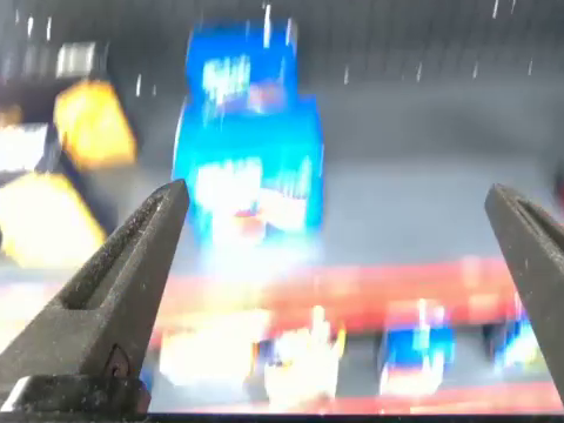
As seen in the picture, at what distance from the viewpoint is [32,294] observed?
30.2cm

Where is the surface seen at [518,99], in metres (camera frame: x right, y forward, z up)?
(0.271, 0.427, 0.129)

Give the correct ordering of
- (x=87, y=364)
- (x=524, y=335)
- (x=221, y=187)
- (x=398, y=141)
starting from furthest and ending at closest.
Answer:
(x=524, y=335) > (x=398, y=141) > (x=221, y=187) > (x=87, y=364)

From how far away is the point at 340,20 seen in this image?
1.315 feet

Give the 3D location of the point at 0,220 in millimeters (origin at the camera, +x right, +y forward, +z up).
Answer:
(-211, 299, -7)

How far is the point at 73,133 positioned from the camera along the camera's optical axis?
1.179 ft

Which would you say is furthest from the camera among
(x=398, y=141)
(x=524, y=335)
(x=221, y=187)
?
(x=524, y=335)

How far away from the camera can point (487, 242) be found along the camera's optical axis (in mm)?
306

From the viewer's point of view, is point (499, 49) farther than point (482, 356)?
No

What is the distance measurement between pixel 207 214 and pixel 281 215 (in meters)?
0.055

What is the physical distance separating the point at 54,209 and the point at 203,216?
0.107 m

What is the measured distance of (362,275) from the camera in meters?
0.291

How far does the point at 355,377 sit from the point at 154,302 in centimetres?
58.4

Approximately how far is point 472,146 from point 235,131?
0.252m

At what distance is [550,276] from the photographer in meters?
0.084

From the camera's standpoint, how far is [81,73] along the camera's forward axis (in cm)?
31.5

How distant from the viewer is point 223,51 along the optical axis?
0.366 m

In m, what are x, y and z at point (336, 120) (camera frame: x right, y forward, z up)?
(0.058, 0.412, 0.097)

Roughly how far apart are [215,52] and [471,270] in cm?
29.6

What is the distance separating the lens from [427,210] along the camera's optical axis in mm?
330

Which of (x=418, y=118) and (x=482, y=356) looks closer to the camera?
(x=418, y=118)

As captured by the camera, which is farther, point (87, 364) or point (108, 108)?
point (108, 108)

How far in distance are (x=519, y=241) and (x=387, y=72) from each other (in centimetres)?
39.2
